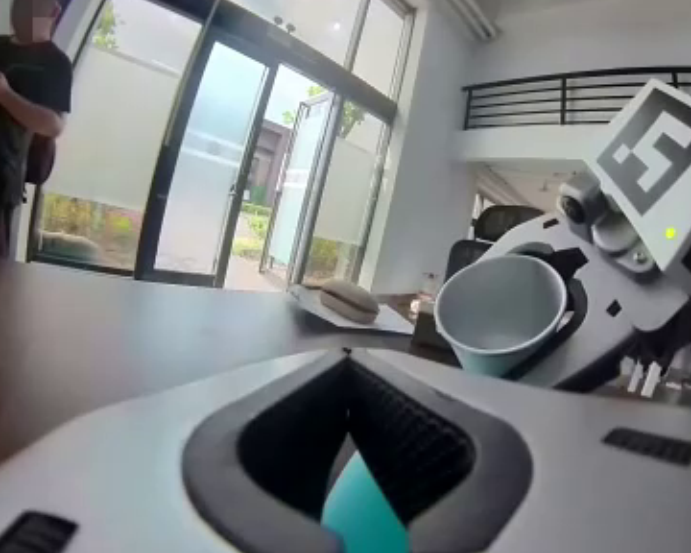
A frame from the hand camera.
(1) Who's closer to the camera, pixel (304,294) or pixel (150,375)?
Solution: Pixel (150,375).
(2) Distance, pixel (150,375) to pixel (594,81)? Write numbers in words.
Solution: Four hundred sixty-eight centimetres.
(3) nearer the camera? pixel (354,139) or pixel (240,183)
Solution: Pixel (240,183).
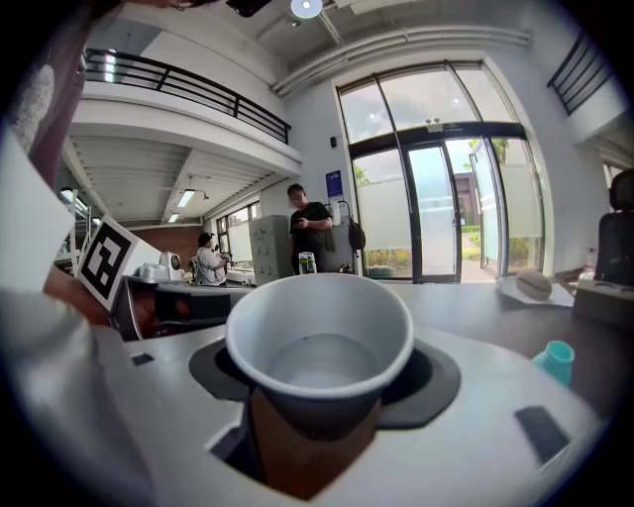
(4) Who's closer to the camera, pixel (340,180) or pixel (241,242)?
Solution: Pixel (340,180).
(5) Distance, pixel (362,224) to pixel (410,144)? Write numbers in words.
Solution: One hundred sixty-six centimetres.
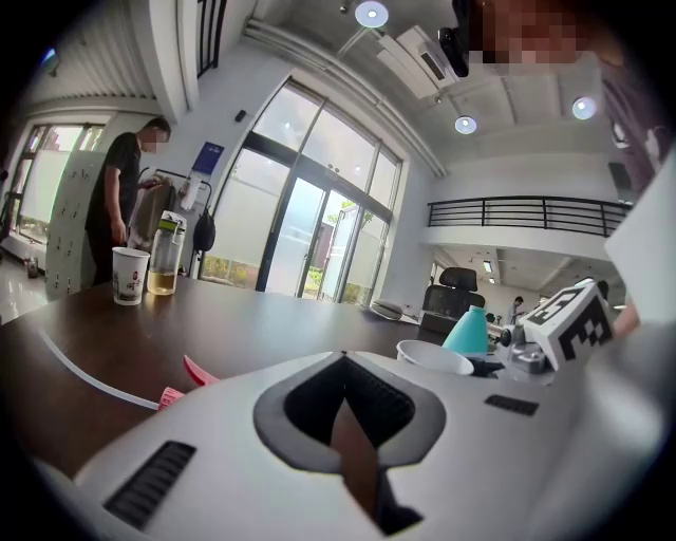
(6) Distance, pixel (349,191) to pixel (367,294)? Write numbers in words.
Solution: Two hundred twenty-nine centimetres.
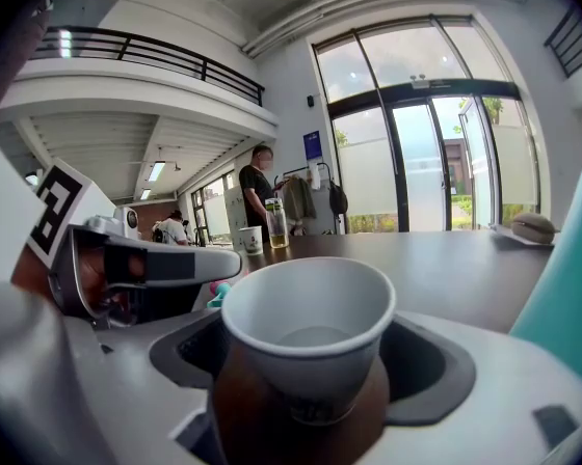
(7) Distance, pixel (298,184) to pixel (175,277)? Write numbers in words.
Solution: Two hundred forty-two centimetres.
